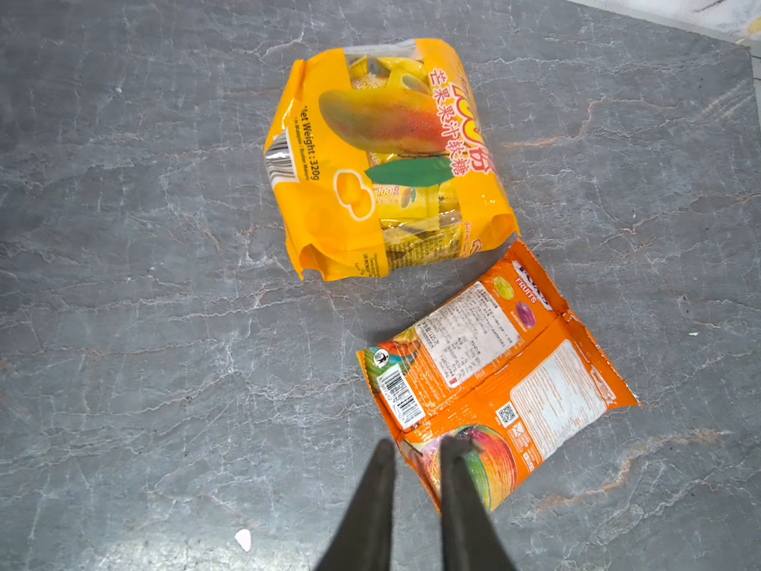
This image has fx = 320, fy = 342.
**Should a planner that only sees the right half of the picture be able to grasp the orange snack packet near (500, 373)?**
yes

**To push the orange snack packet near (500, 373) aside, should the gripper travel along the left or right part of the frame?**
right

